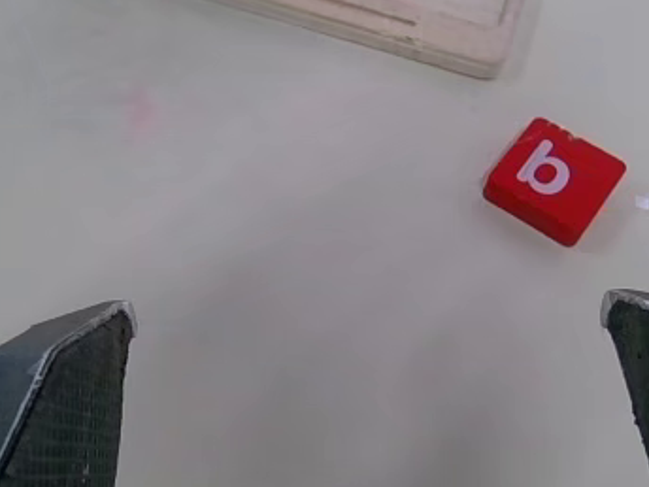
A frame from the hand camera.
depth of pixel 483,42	0.241 m
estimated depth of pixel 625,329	0.100 m
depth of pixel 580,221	0.198 m
